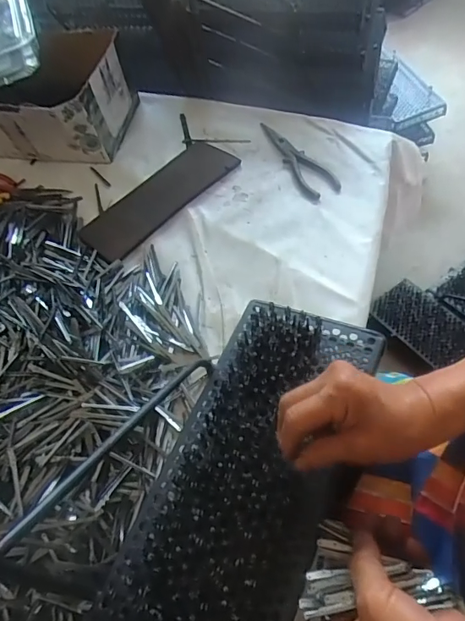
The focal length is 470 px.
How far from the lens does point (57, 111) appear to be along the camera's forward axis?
680mm

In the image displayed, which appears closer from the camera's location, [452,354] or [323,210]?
[323,210]

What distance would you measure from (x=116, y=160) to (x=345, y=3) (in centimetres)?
41.7

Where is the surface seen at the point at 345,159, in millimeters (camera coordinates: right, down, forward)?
(171, -229, 717)

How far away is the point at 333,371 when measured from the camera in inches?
13.77

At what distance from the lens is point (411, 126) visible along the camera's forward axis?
134.6 centimetres

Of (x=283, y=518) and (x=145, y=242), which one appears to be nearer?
(x=283, y=518)

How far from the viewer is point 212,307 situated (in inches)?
23.39

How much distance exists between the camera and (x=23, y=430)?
0.494 m

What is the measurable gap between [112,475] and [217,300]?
241mm

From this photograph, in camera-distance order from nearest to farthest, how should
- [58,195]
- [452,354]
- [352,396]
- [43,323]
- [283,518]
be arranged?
[352,396] < [283,518] < [43,323] < [58,195] < [452,354]

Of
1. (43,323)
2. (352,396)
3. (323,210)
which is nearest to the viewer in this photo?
(352,396)

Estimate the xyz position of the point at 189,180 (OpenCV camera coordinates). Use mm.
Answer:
(-65, -198, 721)

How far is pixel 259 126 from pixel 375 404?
0.585 meters

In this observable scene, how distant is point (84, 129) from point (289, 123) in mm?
324

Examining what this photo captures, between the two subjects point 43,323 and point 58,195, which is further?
point 58,195

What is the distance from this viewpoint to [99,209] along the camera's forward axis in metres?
0.713

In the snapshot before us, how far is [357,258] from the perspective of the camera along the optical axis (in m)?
0.612

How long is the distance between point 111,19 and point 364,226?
61.3 centimetres

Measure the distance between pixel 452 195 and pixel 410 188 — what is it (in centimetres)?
64.8

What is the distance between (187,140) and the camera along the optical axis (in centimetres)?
78.1

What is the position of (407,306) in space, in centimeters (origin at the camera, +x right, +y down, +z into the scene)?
(40.8, -0.9, 110.4)

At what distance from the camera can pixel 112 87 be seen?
29.55 inches
